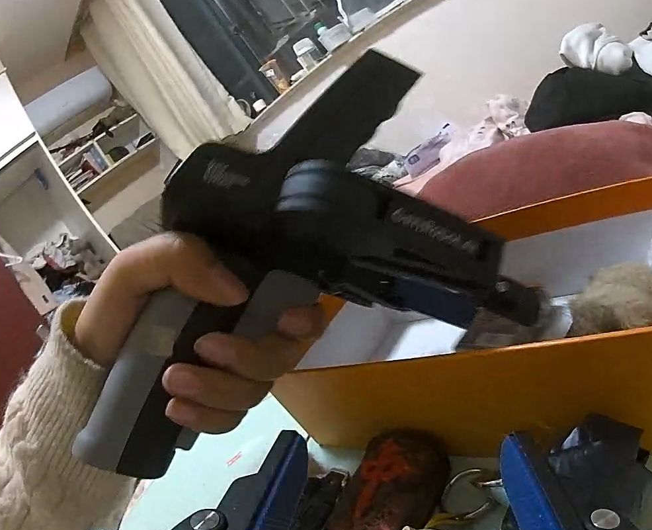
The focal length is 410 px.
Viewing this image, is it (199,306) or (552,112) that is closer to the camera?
(199,306)

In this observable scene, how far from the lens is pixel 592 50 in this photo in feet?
2.454

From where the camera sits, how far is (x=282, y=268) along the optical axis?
157 millimetres

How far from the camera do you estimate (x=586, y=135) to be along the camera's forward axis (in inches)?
11.68

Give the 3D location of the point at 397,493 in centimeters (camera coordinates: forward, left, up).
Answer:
(14.6, -2.7, -9.3)

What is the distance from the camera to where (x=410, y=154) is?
1505 millimetres

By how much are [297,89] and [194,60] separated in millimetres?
640

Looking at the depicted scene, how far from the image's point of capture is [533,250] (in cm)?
22.6

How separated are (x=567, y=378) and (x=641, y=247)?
12.6 cm

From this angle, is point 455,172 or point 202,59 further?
point 202,59

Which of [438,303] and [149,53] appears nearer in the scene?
[438,303]

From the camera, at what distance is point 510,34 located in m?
1.077

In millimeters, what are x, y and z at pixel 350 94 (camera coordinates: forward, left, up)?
(159, -7, 70)

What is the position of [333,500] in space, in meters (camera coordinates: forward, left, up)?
(0.167, 0.000, -0.108)

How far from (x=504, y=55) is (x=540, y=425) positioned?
4.446 feet

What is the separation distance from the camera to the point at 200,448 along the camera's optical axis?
1.223ft

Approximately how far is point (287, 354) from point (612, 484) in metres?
0.126

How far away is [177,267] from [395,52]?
149.5 cm

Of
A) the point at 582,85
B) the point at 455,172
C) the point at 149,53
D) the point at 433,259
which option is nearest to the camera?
the point at 433,259

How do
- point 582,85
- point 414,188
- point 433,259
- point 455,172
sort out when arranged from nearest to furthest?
1. point 433,259
2. point 455,172
3. point 582,85
4. point 414,188

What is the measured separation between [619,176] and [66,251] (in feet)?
8.011

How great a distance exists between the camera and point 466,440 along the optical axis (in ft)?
0.527

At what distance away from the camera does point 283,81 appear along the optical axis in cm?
175.7
